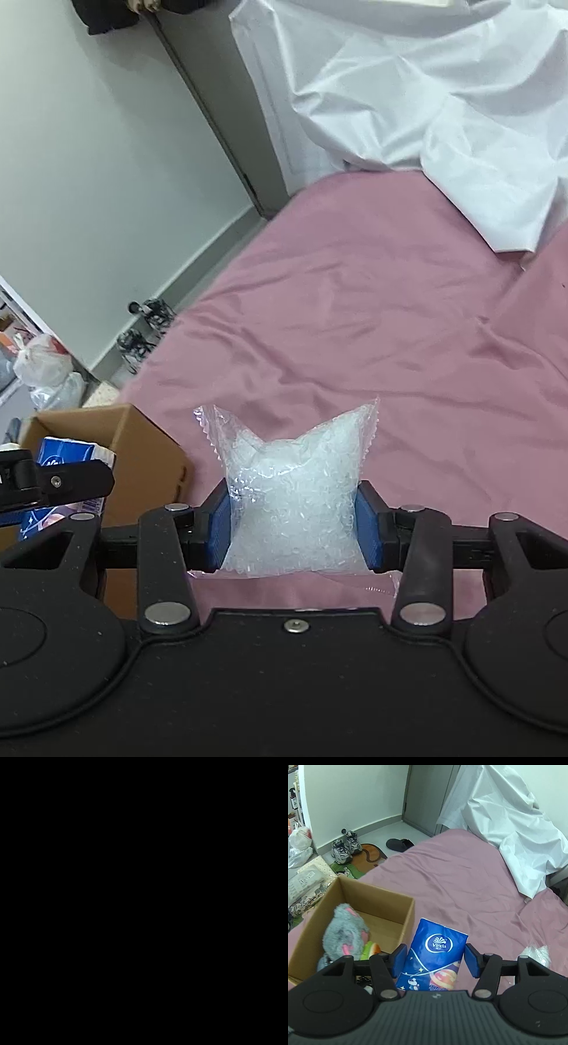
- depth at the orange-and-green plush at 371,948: 10 inches
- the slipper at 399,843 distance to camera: 46 inches
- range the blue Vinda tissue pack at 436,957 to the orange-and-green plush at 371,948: 6 inches
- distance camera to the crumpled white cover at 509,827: 23 inches
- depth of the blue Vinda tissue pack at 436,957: 5 inches
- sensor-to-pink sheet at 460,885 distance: 17 inches
